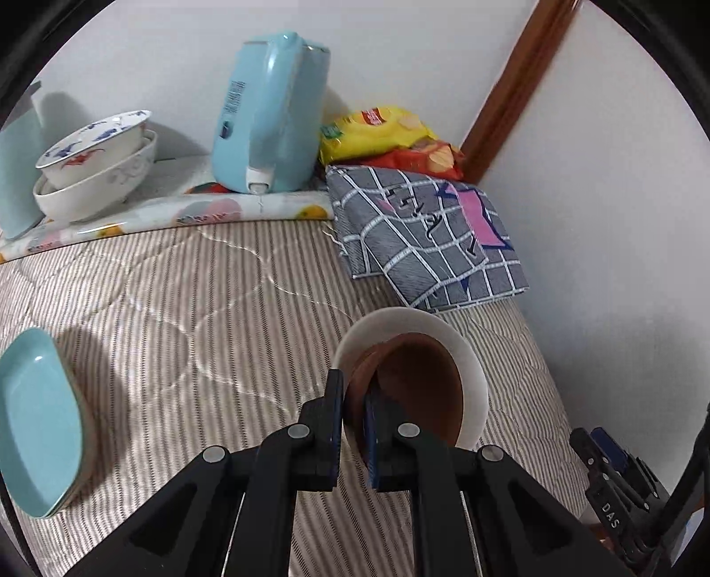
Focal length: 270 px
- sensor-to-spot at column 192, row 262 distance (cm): 24.1
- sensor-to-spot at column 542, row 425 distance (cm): 25.7
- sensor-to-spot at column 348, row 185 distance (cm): 27.0
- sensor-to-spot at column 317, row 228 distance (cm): 31.9
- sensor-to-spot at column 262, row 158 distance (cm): 24.0
